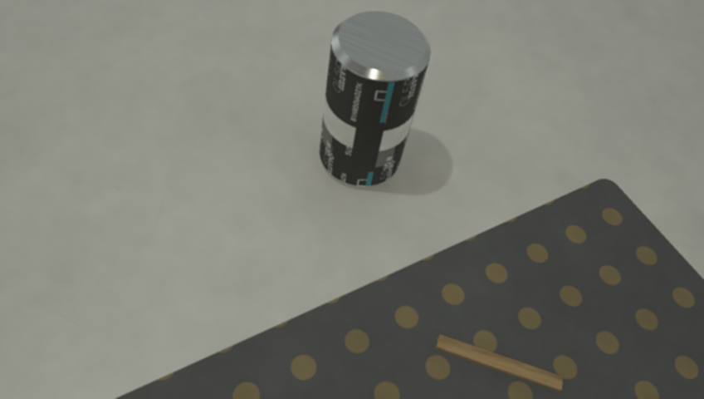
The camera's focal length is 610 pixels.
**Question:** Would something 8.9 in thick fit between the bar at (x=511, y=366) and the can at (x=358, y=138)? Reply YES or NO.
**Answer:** NO

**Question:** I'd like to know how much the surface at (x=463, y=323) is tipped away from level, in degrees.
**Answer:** about 0 deg

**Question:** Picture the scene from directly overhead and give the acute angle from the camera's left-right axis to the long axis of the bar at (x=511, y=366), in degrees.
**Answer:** about 18 deg

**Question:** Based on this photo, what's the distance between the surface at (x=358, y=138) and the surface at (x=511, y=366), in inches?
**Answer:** about 7.3 in

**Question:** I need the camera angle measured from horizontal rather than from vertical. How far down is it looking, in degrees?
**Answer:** about 55 deg

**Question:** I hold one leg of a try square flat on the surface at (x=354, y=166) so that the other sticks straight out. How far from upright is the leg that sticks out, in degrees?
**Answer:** about 90 deg

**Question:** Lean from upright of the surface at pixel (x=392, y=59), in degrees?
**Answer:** about 90 deg

